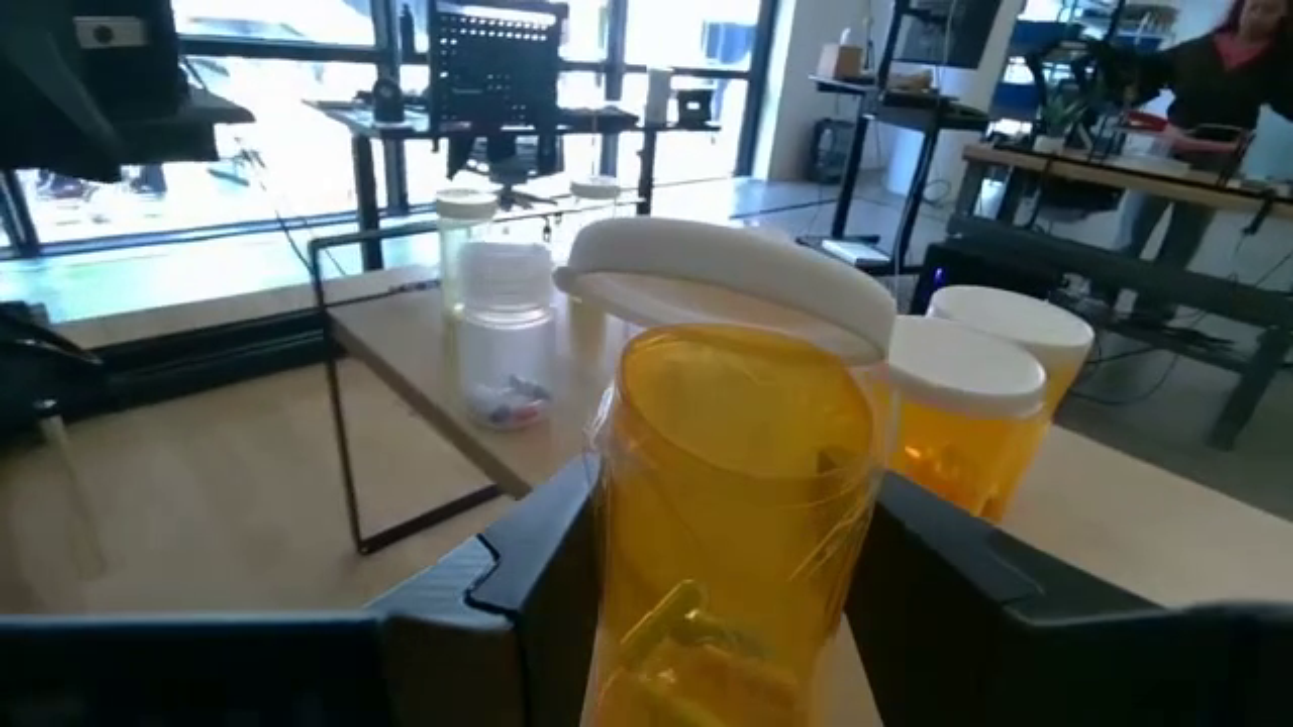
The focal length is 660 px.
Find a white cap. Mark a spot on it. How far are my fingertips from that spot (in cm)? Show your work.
Where the fingertips would meet: pixel (722, 474), depth ≈ 10.9 cm
White cap: pixel (1021, 320), depth ≈ 19.8 cm
Ahead = object depth − fingertip depth = 19.8 − 10.9 = 8.9 cm
Right of the fingertips ≈ 10.0 cm
Down from the fingertips ≈ -3.2 cm
Distance = √(ahead² + right² + down²) = √(8.9² + 10.0² + (-3.2)²) = 13.8 cm
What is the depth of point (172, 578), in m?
0.337
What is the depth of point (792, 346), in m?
0.086
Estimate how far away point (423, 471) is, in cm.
43.9
